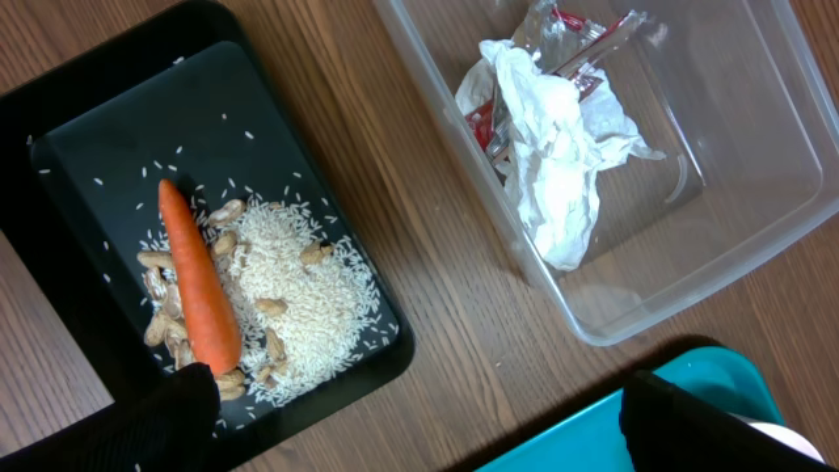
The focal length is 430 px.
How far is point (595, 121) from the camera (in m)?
0.307
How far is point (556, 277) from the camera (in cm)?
32.2
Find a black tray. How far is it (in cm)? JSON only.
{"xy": [100, 118], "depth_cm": 29.1}
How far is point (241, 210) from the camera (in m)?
0.299
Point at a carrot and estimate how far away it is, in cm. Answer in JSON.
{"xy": [214, 334], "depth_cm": 28.1}
